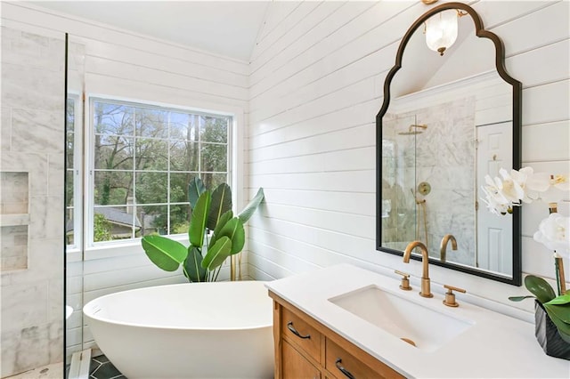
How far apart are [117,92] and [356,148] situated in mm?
2048

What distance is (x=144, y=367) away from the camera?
1.74 m

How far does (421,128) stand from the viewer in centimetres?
136

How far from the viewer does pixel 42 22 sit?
2.14 metres

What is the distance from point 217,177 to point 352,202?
1.73 metres

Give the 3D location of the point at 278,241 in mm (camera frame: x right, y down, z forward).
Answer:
(-59, 457, 2502)

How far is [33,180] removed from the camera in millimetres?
2109

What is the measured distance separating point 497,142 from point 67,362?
7.40 ft

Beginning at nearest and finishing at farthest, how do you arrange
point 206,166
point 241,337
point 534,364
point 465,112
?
1. point 534,364
2. point 465,112
3. point 241,337
4. point 206,166

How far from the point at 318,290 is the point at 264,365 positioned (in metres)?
0.78

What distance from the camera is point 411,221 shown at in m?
1.40

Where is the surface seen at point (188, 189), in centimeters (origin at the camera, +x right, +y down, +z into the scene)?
(-93, 0, 275)

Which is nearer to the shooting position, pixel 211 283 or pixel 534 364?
pixel 534 364

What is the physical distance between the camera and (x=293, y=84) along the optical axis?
229 centimetres

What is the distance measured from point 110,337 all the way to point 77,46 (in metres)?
2.17

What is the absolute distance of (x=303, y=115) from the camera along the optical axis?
2162mm

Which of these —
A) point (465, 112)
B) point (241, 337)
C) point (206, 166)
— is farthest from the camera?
point (206, 166)

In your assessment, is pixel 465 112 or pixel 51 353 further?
pixel 51 353

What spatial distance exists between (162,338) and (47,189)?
4.84 feet

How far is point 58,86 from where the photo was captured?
2.19 meters

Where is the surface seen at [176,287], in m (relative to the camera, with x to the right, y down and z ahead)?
(-0.89, 0.81, 2.35)

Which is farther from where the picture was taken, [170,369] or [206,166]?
[206,166]

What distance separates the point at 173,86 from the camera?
265cm
